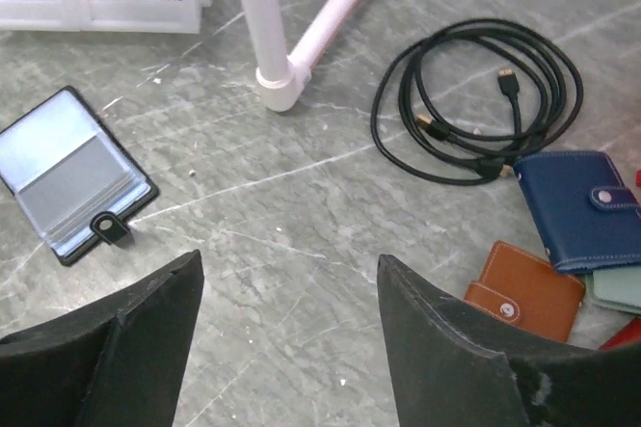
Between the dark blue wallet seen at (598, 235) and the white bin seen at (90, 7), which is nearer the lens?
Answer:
dark blue wallet
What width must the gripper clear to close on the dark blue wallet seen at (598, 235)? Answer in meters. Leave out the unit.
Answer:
0.077
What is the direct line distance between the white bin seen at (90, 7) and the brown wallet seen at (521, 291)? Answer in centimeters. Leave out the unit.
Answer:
46.0
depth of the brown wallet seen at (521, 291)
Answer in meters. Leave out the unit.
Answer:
0.320
